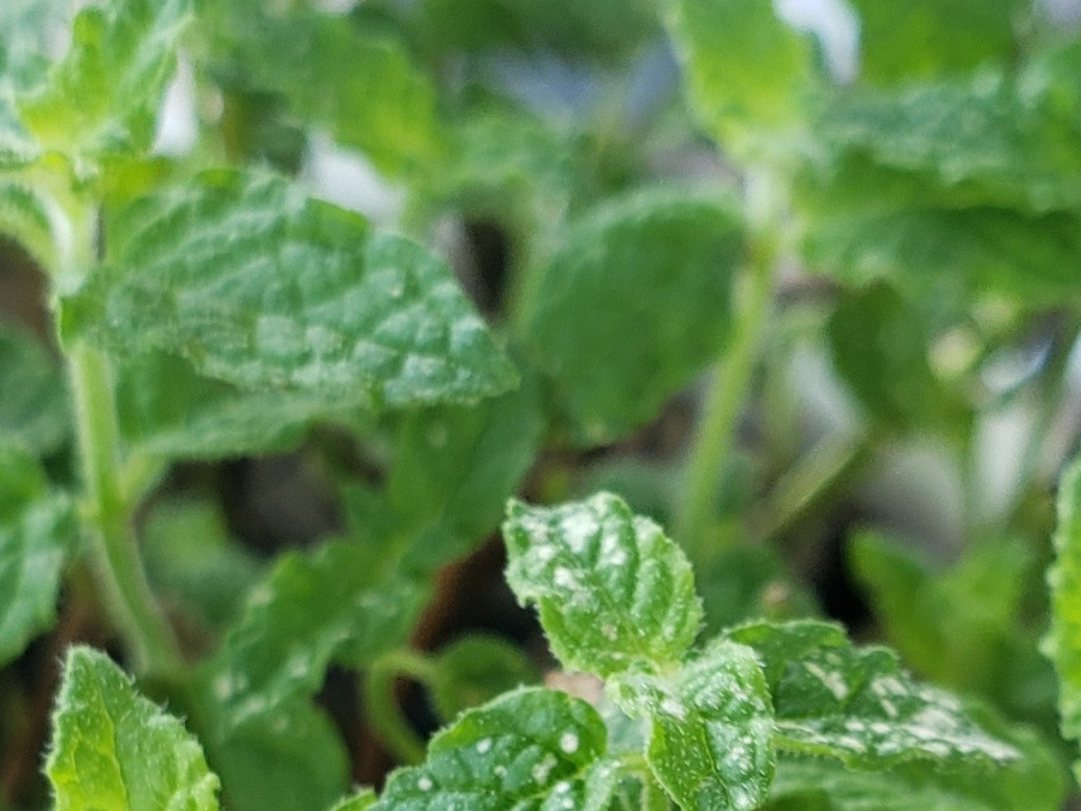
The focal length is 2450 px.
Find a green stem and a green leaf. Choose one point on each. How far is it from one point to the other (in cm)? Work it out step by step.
Green stem: pixel (729, 392), depth ≈ 24.1 cm
Green leaf: pixel (285, 299), depth ≈ 18.4 cm
Difference across the image ≈ 3.6 cm
Depth difference = 24.1 - 18.4 = 5.7 cm
Distance = √(difference across the image² + depth difference²) = √(3.6² + 5.7²) = 6.7 cm
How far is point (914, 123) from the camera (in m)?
0.215
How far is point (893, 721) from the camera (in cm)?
16.3
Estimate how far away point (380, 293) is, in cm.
18.2
